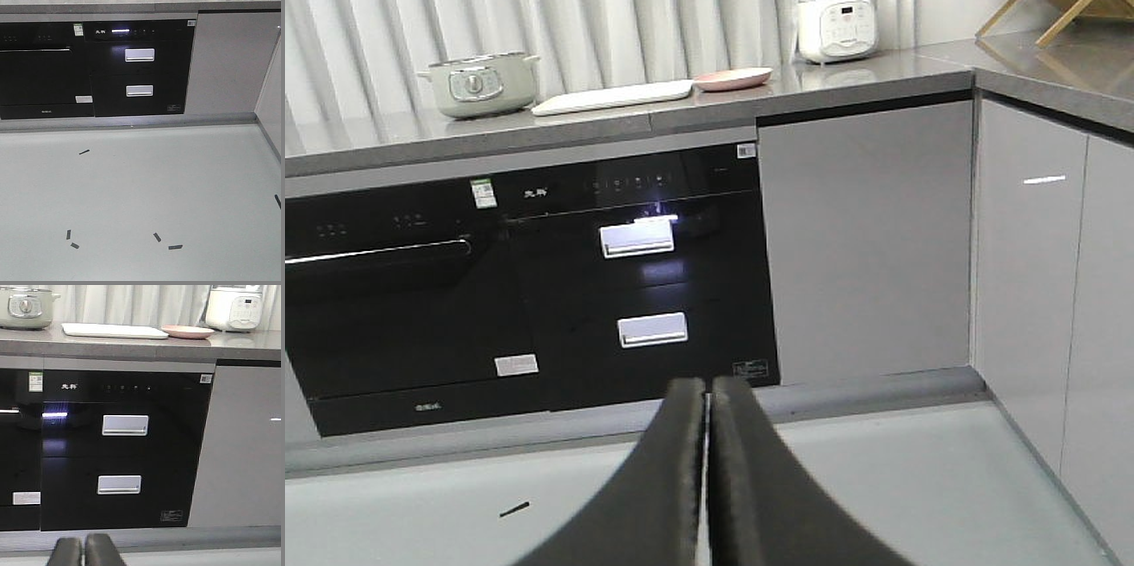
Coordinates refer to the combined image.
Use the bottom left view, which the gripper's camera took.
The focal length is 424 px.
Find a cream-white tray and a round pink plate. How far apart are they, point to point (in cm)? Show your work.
Cream-white tray: pixel (115, 330), depth ≈ 165.2 cm
Round pink plate: pixel (189, 331), depth ≈ 155.5 cm
Offset across the image ≈ 26.4 cm
Depth offset = 165.2 - 155.5 = 9.7 cm
Total distance = √(offset across the image² + depth offset²) = √(26.4² + 9.7²) = 28.1 cm
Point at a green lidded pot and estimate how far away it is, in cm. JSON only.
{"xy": [19, 306], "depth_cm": 149.1}
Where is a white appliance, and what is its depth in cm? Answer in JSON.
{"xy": [234, 308], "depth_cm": 180.9}
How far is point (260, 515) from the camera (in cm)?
175.3
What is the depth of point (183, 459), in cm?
160.6
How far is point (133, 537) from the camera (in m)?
1.715
